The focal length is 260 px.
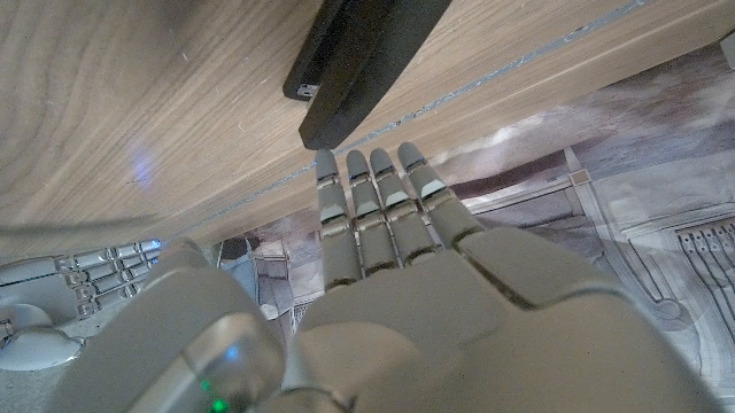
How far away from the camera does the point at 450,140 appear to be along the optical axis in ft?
1.647

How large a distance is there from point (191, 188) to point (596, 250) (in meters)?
0.672

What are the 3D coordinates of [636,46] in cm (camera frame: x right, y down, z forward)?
(34.6, -19.2, 32.4)

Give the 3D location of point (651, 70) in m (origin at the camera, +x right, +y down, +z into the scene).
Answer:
(0.473, -0.213, 0.420)

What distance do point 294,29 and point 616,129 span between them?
56.4 centimetres

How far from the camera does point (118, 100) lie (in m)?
0.177

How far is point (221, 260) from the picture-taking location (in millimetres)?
915

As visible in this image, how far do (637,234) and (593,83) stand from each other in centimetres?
24.5

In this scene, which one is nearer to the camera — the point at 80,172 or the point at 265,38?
the point at 265,38

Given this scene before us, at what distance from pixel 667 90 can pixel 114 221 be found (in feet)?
2.994

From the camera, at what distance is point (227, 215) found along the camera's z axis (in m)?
0.584

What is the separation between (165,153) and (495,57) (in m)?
0.346

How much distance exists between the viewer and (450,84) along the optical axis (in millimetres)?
288

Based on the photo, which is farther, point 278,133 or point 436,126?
point 436,126

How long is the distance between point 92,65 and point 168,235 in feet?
1.895

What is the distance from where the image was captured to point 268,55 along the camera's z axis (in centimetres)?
17.7

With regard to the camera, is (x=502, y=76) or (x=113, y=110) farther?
(x=502, y=76)

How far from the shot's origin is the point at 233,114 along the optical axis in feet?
0.750

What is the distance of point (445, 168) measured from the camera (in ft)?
1.881

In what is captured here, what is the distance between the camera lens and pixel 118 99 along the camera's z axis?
17.6cm

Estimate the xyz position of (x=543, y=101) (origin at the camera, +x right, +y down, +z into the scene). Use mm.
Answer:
(305, -171, 431)

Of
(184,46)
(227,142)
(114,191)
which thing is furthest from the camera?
(114,191)

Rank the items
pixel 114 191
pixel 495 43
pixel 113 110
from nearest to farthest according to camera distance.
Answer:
1. pixel 113 110
2. pixel 495 43
3. pixel 114 191
